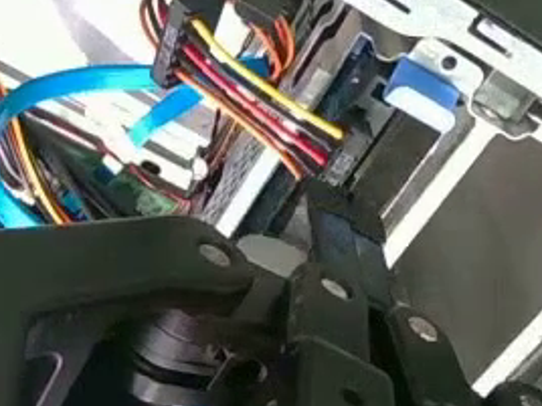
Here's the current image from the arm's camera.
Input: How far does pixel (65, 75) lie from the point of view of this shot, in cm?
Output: About 21.8 cm from the camera.
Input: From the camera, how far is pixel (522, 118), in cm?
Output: 18.6 cm or so.
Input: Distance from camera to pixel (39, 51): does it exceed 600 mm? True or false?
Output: false
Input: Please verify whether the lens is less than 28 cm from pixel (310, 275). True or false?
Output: true
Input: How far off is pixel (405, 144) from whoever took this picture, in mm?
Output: The depth is 195 mm.
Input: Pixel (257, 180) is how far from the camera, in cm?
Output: Close to 20.8 cm.
